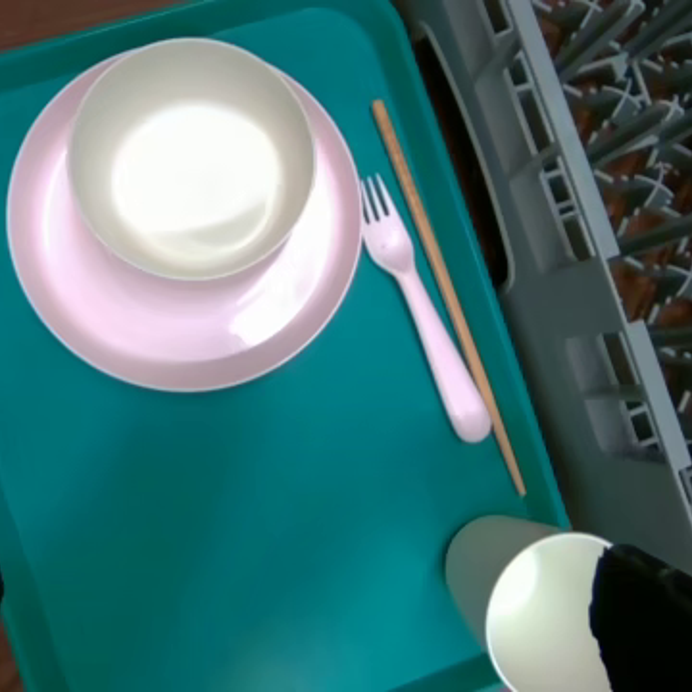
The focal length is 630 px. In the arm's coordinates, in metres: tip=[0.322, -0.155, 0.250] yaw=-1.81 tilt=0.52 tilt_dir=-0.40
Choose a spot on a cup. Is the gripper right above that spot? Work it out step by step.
Cup: pixel (519, 566)
Going straight down, the gripper lands at: (251, 435)
Gap right in the image ≈ 0.115 m
Gap up in the image ≈ -0.050 m
Image right, in the arm's axes = (cos(yaw), sin(yaw)) = (cos(-1.81), sin(-1.81)) = (-0.237, -0.972)
Image up, in the arm's axes = (-sin(yaw), cos(yaw)) = (0.972, -0.237)
Move = gap right * image right + gap up * image up = 0.115 * (-0.237, -0.972) + (-0.050) * (0.972, -0.237) = (-0.076, -0.100) m
Goal = tip + move = (0.322, -0.155) + (-0.076, -0.100) = (0.246, -0.255) m
Length of the move = sqrt((-0.076)^2 + (-0.100)^2) = 0.126 m
Lined up (within 0.02 m)? 0.126 >= 0.02, so no
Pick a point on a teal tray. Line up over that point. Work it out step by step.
Teal tray: pixel (222, 539)
Going straight down, the gripper lands at: (251, 435)
Gap right in the image ≈ -0.016 m
Gap up in the image ≈ -0.056 m
Image right, in the arm's axes = (cos(yaw), sin(yaw)) = (cos(-1.81), sin(-1.81)) = (-0.237, -0.972)
Image up, in the arm's axes = (-sin(yaw), cos(yaw)) = (0.972, -0.237)
Move = gap right * image right + gap up * image up = -0.016 * (-0.237, -0.972) + (-0.056) * (0.972, -0.237) = (-0.051, 0.029) m
Goal = tip + move = (0.322, -0.155) + (-0.051, 0.029) = (0.271, -0.126) m
Length of the move = sqrt((-0.051)^2 + 0.029^2) = 0.059 m
Lined up already (within 0.02 m)? 0.059 >= 0.02, so no
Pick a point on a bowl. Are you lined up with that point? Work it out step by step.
Bowl: pixel (191, 164)
Going straight down, the gripper lands at: (251, 435)
Gap right in the image ≈ -0.036 m
Gap up in the image ≈ 0.150 m
Image right, in the arm's axes = (cos(yaw), sin(yaw)) = (cos(-1.81), sin(-1.81)) = (-0.237, -0.972)
Image up, in the arm's axes = (-sin(yaw), cos(yaw)) = (0.972, -0.237)
Move = gap right * image right + gap up * image up = -0.036 * (-0.237, -0.972) + 0.150 * (0.972, -0.237) = (0.154, -0.001) m
Goal = tip + move = (0.322, -0.155) + (0.154, -0.001) = (0.476, -0.156) m
Length of the move = sqrt(0.154^2 + (-0.001)^2) = 0.154 m
Lined up (within 0.02 m)? 0.154 >= 0.02, so no
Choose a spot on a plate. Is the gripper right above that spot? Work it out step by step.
Plate: pixel (177, 335)
Going straight down, the gripper lands at: (251, 435)
Gap right in the image ≈ -0.041 m
Gap up in the image ≈ 0.055 m
Image right, in the arm's axes = (cos(yaw), sin(yaw)) = (cos(-1.81), sin(-1.81)) = (-0.237, -0.972)
Image up, in the arm's axes = (-sin(yaw), cos(yaw)) = (0.972, -0.237)
Move = gap right * image right + gap up * image up = -0.041 * (-0.237, -0.972) + 0.055 * (0.972, -0.237) = (0.063, 0.027) m
Goal = tip + move = (0.322, -0.155) + (0.063, 0.027) = (0.385, -0.128) m
Length of the move = sqrt(0.063^2 + 0.027^2) = 0.069 m
Lined up (within 0.02 m)? 0.069 >= 0.02, so no
